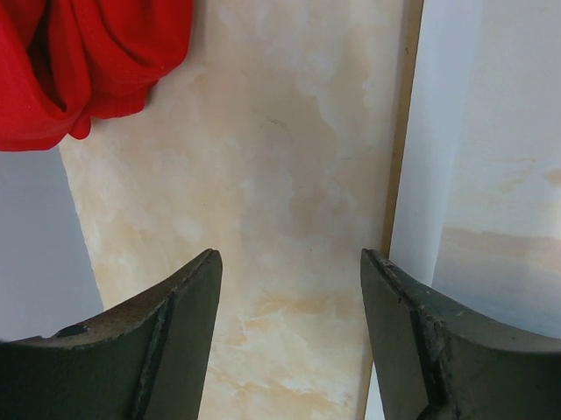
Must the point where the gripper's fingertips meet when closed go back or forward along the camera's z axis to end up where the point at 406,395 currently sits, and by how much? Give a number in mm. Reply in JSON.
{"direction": "back", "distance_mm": 55}

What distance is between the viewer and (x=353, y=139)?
14.3 centimetres

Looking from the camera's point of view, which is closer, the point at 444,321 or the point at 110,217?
the point at 444,321

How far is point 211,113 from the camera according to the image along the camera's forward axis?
0.17m

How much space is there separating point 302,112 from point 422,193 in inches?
2.19

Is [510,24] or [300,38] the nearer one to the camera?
[510,24]

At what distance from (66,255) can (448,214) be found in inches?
9.33

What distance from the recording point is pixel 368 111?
0.14 metres

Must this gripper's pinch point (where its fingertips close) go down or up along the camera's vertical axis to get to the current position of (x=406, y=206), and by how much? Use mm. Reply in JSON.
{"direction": "up", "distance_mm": 21}

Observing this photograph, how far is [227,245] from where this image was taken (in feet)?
0.60

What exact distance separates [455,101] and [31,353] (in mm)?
128

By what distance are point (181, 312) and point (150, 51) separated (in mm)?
98

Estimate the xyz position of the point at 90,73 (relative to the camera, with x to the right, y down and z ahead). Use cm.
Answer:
(-7.0, -5.0, 14.0)

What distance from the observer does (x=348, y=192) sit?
0.15 m

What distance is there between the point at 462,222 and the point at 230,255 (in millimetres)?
105

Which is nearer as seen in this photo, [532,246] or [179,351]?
[179,351]

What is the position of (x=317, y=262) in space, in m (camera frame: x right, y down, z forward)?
(0.016, 0.023, 0.163)

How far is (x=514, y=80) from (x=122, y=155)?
182mm

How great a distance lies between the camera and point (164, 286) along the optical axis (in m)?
0.11

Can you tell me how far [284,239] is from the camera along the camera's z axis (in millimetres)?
168

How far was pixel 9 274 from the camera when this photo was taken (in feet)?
0.83

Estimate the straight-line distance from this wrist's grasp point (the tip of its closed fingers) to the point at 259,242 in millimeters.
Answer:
30

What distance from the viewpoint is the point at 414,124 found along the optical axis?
0.13 metres

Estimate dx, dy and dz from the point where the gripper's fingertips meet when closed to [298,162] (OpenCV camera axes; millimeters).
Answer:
(3, -39, 7)

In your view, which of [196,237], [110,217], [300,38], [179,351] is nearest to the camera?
[179,351]

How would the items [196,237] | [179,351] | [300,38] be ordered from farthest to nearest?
[196,237]
[300,38]
[179,351]

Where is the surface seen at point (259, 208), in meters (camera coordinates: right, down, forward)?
(-0.010, -0.001, 0.171)
